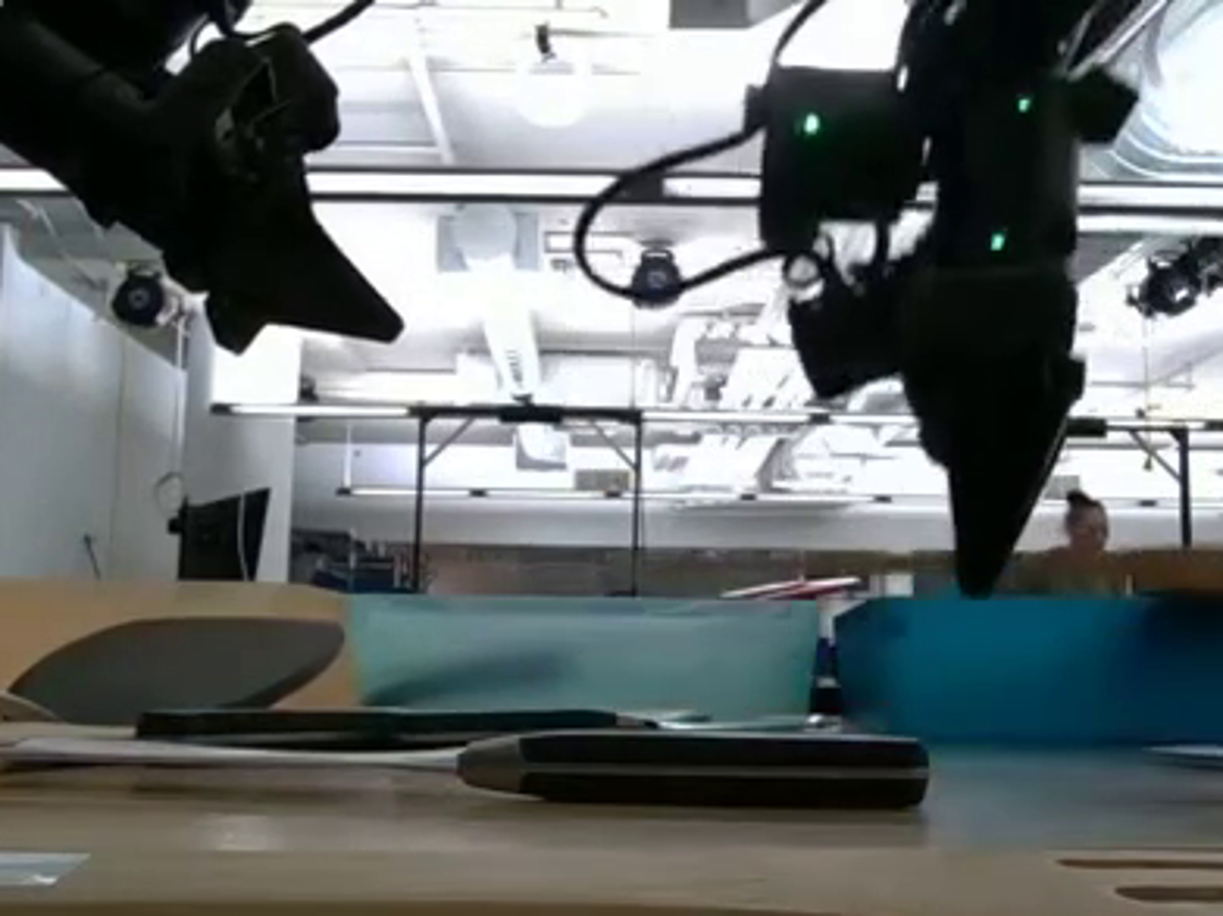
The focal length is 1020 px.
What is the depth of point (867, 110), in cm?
42.4
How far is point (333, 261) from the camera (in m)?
0.44
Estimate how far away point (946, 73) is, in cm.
43.0
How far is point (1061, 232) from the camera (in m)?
0.40
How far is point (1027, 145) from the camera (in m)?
0.41
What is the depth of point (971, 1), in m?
0.40
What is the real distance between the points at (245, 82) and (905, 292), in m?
0.24
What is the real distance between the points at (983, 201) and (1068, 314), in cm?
10.2
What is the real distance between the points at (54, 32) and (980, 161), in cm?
38.6
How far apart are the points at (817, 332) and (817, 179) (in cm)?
6.9
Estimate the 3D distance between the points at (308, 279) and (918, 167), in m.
0.26
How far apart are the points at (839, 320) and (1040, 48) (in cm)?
14.4
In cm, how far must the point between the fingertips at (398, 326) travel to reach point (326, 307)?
3.3
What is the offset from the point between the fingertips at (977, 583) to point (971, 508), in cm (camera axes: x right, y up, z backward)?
-0.7, 3.0, 1.3
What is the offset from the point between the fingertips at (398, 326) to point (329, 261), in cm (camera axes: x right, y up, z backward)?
-2.7, 2.5, 1.6
